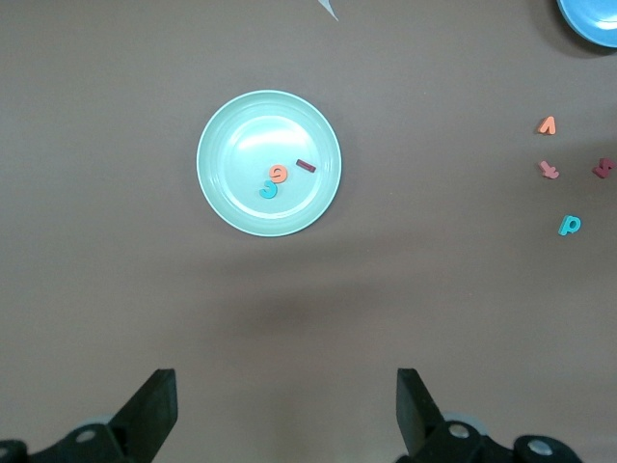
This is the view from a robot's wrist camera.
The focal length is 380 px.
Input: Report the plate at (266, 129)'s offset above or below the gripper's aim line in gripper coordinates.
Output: 17.8 cm up.
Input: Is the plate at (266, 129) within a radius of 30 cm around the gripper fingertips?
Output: No.
